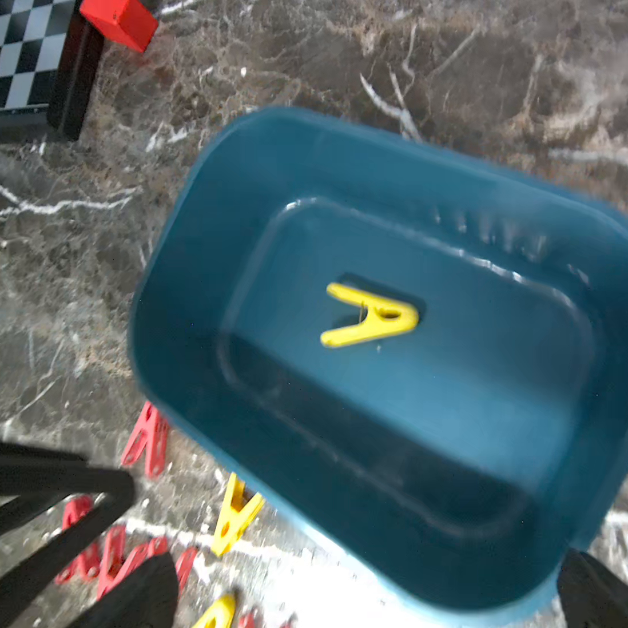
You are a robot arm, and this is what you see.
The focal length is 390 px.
Input: Suppose a detector swapped the horizontal pixel positions of the red block located at [118, 23] and the yellow clothespin located at [389, 316], with x growing rightward. Would the x-value it gives the red block located at [118, 23] be too small or too large?
Output: Too large.
Input: Say someone nudges the red block located at [118, 23] straight toward the middle of the picture. Would it slide right or left?
Output: Right.
Input: To keep a tool well away from the red clothespin located at [148, 433], on which side of the yellow clothespin located at [389, 316] should it wait, right or left in the image?
Output: Right.
